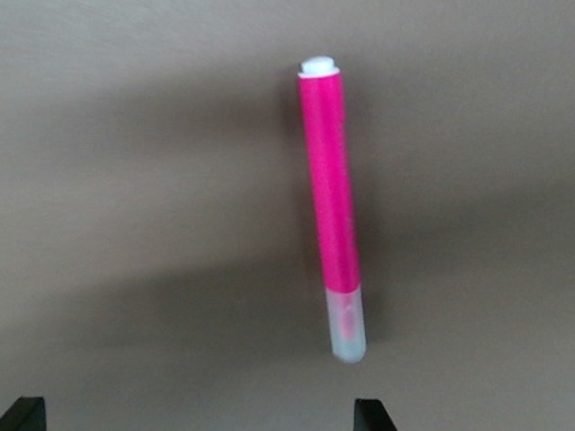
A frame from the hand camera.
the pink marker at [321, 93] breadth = 15 millimeters
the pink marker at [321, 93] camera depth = 199 millimeters
